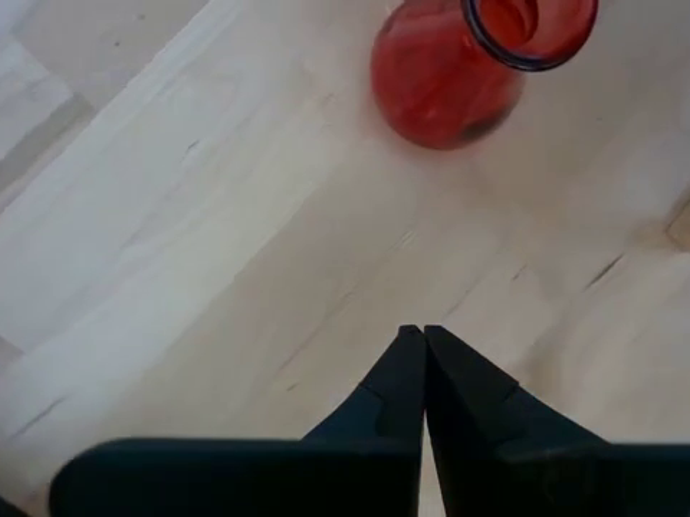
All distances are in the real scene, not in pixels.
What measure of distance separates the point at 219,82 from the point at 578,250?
0.20 meters

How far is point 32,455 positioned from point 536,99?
302 mm

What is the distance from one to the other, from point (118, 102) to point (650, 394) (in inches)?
12.62

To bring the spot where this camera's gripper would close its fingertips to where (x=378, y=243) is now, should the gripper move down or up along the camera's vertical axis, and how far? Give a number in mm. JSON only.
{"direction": "up", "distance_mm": 28}

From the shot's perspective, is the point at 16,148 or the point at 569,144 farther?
the point at 569,144

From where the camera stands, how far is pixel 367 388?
0.237 ft

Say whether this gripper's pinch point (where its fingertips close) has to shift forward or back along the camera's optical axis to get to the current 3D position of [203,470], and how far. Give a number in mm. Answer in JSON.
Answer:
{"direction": "back", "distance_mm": 73}

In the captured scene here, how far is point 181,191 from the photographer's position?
0.22 meters

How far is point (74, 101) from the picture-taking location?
214 mm

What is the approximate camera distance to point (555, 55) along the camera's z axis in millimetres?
130

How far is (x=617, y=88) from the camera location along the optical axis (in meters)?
0.24

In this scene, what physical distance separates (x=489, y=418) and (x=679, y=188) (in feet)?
0.85

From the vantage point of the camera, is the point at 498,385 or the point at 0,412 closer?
the point at 498,385

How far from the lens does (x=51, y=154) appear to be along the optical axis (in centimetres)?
21.5

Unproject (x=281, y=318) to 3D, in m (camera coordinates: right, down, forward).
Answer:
(-0.031, 0.029, 0.232)

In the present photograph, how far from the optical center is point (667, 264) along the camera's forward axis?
0.25 metres

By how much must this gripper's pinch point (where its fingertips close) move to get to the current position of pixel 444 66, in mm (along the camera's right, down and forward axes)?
(19, -91, 60)

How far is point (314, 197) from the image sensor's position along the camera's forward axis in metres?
0.23

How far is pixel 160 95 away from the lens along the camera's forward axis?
0.22 meters

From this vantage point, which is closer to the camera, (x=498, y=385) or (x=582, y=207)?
(x=498, y=385)

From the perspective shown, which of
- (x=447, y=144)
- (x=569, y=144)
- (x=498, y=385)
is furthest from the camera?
(x=569, y=144)

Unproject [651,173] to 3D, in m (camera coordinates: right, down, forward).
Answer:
(0.170, -0.047, 0.245)

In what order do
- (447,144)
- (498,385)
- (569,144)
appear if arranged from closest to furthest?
1. (498,385)
2. (447,144)
3. (569,144)

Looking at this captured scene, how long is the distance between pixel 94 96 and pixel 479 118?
0.17 metres

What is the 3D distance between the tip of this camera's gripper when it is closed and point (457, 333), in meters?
0.14

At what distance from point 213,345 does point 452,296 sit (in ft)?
0.40

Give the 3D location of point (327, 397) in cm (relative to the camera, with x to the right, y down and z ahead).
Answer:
(-0.9, 7.1, 23.8)
